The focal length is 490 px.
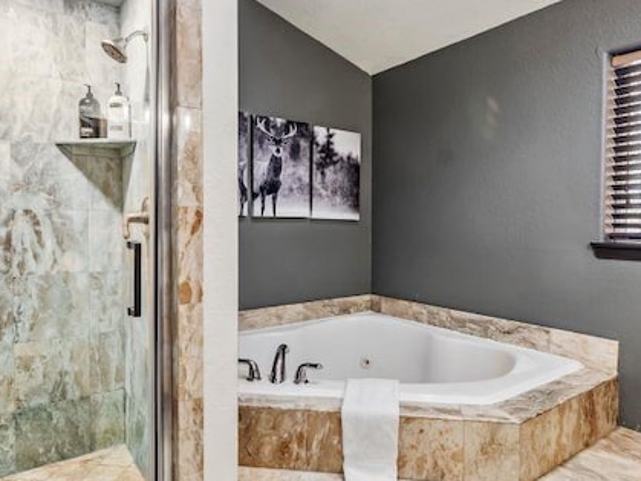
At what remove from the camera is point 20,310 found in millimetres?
2359

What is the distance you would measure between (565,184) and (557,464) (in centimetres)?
126

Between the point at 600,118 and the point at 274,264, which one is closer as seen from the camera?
the point at 600,118

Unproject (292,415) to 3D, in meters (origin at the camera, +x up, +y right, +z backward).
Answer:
(-0.63, -0.10, -1.80)

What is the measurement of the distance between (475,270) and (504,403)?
1.06 meters

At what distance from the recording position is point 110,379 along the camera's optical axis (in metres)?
2.52

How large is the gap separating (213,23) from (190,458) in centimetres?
137

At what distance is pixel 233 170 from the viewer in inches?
64.1

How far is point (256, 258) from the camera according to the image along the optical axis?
2.91m

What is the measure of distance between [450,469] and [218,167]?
1.30 m

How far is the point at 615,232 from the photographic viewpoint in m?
2.21

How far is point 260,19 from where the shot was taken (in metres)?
2.85

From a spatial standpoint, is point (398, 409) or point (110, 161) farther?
point (110, 161)

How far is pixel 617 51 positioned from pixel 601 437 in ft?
5.50

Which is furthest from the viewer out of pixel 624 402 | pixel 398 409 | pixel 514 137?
pixel 514 137

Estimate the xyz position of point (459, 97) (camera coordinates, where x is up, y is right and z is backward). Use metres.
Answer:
(0.83, 0.80, -2.82)

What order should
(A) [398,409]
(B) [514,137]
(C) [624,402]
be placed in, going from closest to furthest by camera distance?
(A) [398,409] → (C) [624,402] → (B) [514,137]

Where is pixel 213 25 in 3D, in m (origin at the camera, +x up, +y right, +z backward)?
(0.67, -0.33, -1.55)

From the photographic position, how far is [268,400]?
1.85m

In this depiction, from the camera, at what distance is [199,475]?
5.24 ft

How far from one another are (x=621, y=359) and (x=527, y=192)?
0.89 metres

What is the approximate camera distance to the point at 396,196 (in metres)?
3.22
